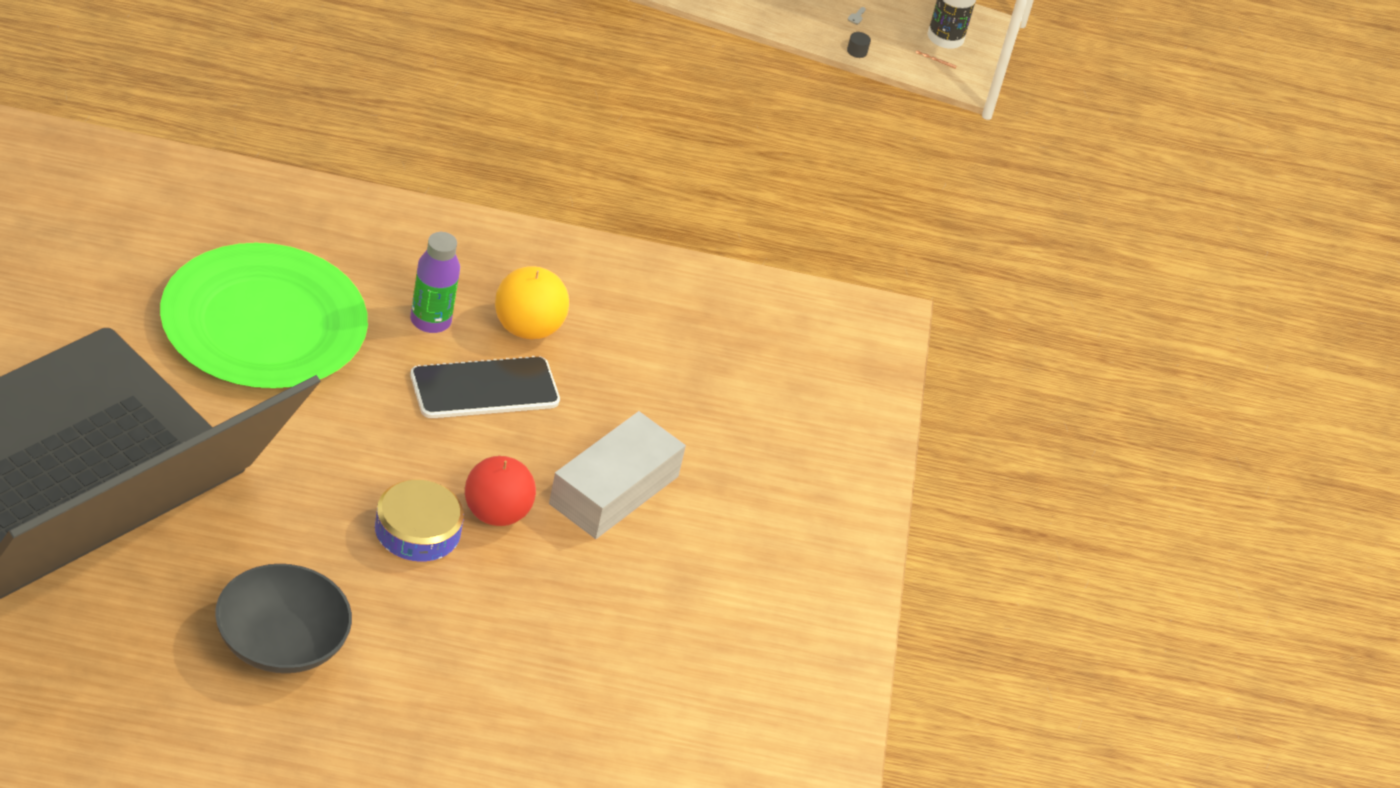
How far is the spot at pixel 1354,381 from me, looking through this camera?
Around 4.55 metres.
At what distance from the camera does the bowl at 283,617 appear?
It's about 3.10 metres away.
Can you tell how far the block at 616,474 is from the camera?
About 3.24 metres from the camera.
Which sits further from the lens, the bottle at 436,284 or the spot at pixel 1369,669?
The farther one is the spot at pixel 1369,669.
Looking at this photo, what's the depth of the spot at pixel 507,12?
The camera is 4.81 metres from the spot at pixel 507,12.
